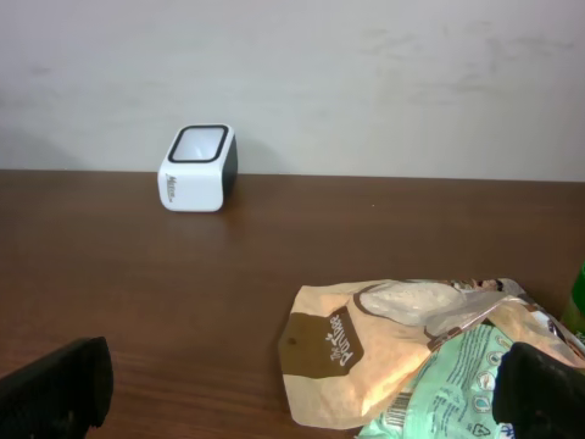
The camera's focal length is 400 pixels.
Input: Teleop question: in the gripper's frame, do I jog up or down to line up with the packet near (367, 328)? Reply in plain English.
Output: Move down.
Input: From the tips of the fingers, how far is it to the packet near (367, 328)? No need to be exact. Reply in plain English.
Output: Close to 21 cm.
